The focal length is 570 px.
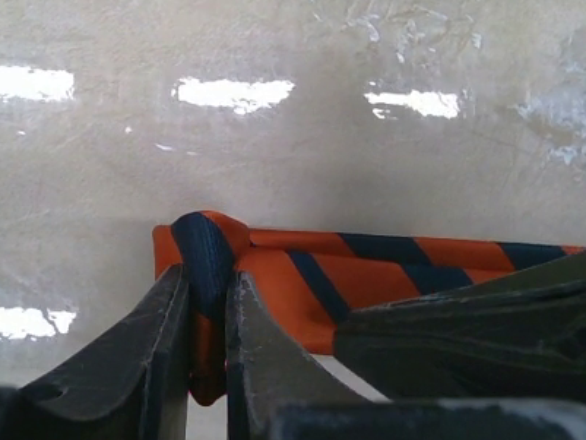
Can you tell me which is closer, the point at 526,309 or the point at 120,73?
the point at 526,309

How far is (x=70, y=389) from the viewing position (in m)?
0.073

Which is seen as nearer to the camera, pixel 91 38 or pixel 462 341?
pixel 462 341

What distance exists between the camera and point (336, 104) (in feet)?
0.655

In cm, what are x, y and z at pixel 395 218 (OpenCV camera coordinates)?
(3.6, -0.1, 21.0)

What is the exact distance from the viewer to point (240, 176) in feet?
0.636

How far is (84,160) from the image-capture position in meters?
0.180

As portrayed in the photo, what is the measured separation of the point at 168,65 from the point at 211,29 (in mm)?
19

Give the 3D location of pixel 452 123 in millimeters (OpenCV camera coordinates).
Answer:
(57, -35, 211)

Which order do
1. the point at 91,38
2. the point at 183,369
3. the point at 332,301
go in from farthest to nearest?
the point at 332,301
the point at 91,38
the point at 183,369

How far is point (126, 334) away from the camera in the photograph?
0.317 ft

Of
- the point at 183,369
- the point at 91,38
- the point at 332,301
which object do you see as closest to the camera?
the point at 183,369

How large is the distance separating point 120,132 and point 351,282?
0.093 m

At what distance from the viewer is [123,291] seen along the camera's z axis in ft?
0.617

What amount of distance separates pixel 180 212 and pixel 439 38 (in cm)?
11.1

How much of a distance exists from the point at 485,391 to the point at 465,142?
106 millimetres

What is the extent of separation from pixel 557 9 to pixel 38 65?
188mm

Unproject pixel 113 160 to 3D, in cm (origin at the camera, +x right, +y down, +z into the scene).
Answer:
(-5.9, -2.0, 18.3)

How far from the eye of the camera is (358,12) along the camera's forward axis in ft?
0.650

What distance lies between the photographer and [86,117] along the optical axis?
0.587 feet

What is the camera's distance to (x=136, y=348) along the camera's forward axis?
0.298 feet

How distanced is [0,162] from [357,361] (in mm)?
126

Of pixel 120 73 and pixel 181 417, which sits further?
pixel 120 73
